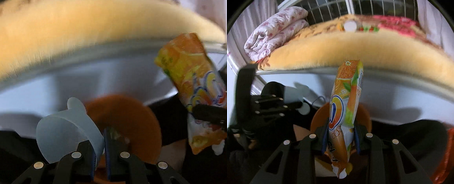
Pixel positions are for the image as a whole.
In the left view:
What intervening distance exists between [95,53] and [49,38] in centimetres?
7.7

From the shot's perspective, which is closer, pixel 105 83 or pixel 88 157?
pixel 88 157

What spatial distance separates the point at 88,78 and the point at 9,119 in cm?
24.4

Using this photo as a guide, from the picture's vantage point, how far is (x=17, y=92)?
17.9cm

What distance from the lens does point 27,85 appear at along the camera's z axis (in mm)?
181

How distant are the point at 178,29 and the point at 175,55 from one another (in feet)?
0.345

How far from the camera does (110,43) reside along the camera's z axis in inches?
6.23

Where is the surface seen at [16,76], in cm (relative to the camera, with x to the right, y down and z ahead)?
(-13.2, -2.6, 12.5)

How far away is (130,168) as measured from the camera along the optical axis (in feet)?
0.194

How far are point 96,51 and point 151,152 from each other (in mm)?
301

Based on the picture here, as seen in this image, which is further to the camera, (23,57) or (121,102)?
(121,102)

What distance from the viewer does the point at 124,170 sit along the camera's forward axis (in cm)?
6.2

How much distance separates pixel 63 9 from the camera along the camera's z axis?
10.8cm

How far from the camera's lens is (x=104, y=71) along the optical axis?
0.830ft

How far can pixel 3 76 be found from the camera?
0.107m

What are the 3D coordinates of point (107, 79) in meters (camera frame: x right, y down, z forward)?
(-0.013, -0.030, 0.279)

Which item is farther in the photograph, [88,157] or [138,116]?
[138,116]
